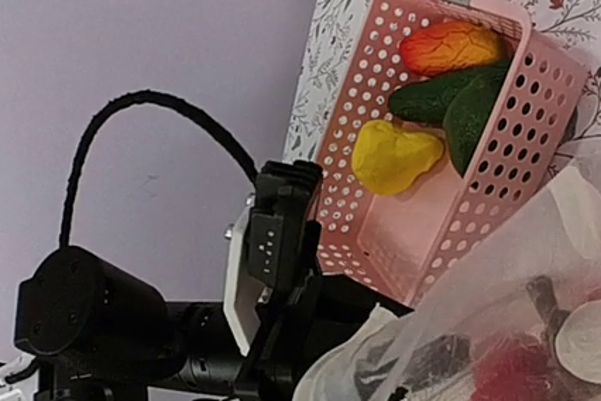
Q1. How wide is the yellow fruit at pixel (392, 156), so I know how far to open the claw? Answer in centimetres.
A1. 6.8 centimetres

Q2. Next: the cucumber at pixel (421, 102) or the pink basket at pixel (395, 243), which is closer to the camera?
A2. the cucumber

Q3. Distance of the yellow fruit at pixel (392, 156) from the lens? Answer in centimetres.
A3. 42.3 centimetres

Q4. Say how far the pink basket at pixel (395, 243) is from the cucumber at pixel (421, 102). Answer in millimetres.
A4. 147 millimetres

